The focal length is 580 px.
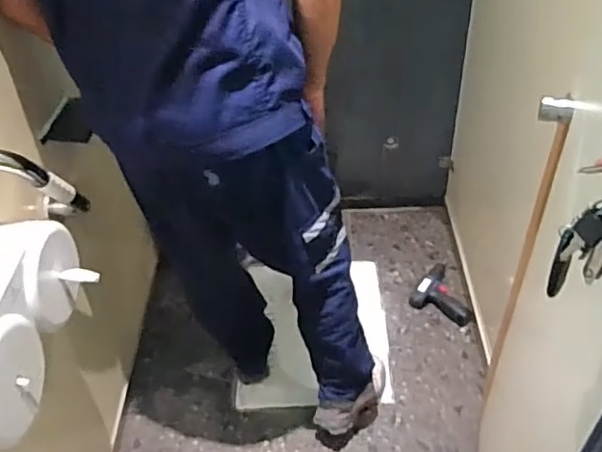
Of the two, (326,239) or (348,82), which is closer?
(326,239)

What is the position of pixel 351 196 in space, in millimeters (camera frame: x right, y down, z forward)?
(164, -97, 1868)

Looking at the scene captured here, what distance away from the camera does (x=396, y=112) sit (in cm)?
169.2

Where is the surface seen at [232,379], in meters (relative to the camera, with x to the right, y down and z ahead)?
(-0.168, 0.382, 1.477)

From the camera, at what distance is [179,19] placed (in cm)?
82.8

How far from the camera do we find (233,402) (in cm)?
145.4

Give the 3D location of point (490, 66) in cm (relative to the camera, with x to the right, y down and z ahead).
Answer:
(50.5, -42.6, 150.3)

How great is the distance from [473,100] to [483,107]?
0.04 meters

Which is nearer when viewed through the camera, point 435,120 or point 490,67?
point 490,67

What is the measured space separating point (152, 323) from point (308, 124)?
2.971 ft

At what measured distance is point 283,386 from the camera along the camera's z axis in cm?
147.8

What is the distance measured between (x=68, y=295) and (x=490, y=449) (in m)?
0.85

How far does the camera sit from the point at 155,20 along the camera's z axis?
843 millimetres

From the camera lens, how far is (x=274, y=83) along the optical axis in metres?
0.90

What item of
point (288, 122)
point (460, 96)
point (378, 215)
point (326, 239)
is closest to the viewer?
point (288, 122)

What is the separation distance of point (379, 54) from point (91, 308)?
0.99m

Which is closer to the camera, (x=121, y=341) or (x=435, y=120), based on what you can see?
(x=121, y=341)

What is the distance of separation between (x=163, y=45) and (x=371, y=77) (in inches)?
35.12

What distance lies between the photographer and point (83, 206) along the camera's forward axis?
109.7cm

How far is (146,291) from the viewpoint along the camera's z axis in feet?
5.20

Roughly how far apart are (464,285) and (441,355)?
0.23 metres

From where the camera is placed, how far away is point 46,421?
44.10 inches

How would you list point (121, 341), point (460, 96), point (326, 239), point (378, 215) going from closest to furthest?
point (326, 239), point (121, 341), point (460, 96), point (378, 215)
